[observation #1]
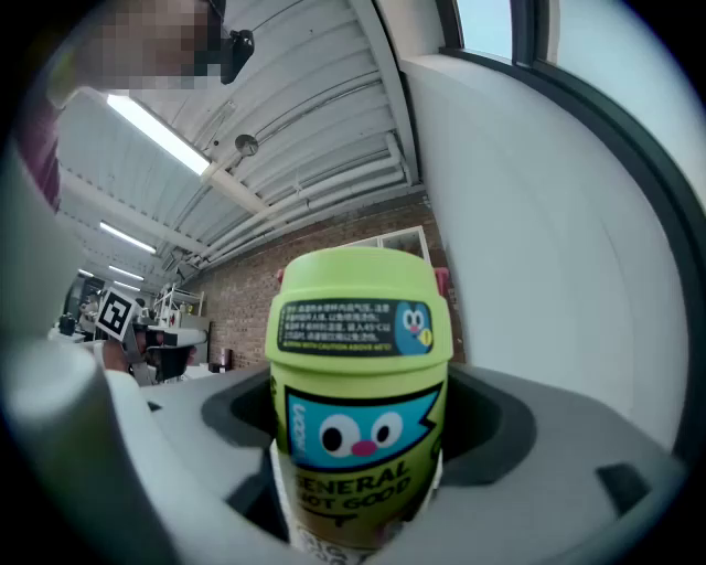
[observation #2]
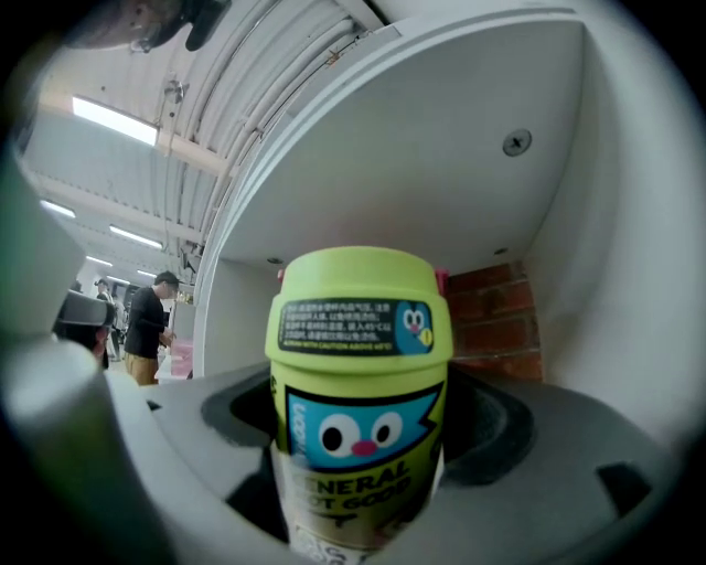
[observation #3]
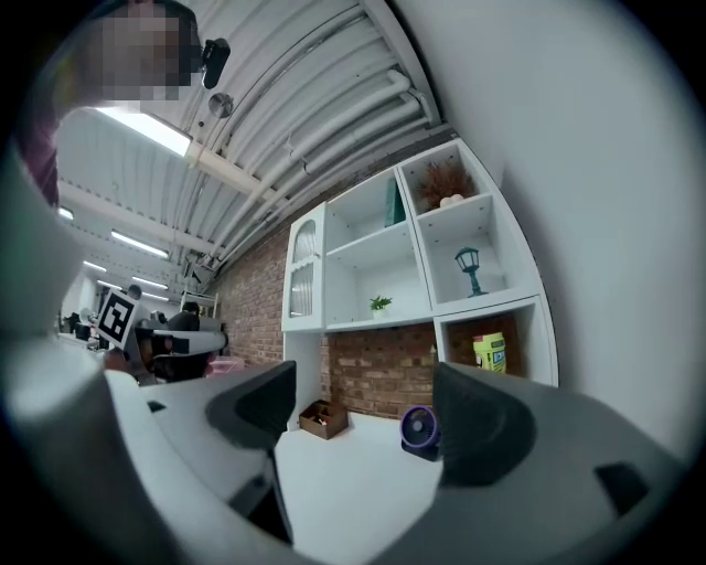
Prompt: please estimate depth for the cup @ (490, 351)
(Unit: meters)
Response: Close to 0.33 meters.

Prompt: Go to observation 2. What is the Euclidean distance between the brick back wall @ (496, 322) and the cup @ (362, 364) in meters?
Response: Around 0.28 meters.

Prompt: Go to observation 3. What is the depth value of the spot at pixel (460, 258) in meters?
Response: I'd estimate 0.50 meters.

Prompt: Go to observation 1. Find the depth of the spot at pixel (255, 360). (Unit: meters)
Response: The depth is 1.69 meters.

